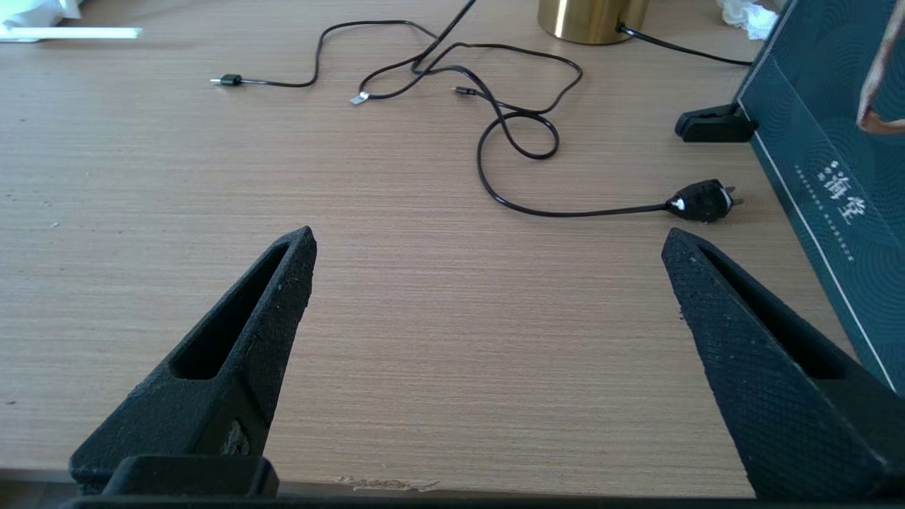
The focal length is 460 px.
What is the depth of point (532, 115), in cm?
41.3
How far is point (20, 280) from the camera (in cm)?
32.6
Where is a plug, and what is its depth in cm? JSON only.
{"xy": [702, 203], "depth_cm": 33.5}
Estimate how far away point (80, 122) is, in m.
0.431
